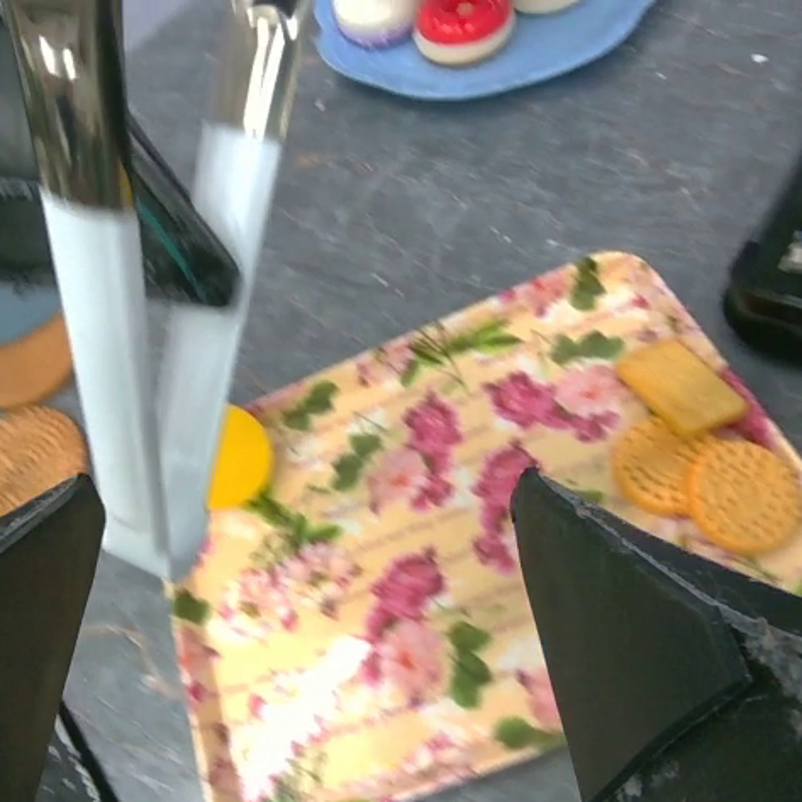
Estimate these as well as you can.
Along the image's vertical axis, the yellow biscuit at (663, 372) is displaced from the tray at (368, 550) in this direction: up.
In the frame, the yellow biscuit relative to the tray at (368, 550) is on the right.
